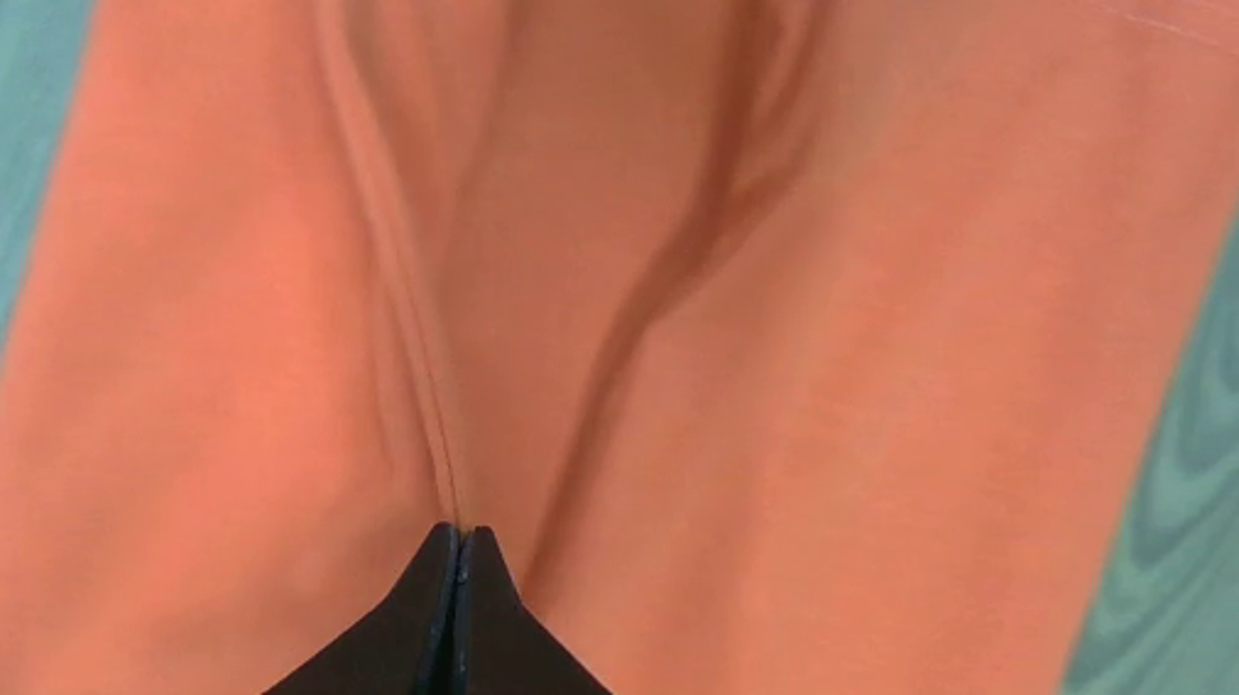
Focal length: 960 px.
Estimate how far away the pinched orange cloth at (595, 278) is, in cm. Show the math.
Real size: about 22.7 cm
Endpoints: (37, 234), (1189, 326)
Size in the image = sqrt((1189 - 37)^2 + (326 - 234)^2) = 1156 px
Depth = focal length * real size / size in the image = 960 * 22.7 / 1156 = 18.9 cm
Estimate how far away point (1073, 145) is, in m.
0.189
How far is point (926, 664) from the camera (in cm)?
19.7
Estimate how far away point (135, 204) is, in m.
0.173
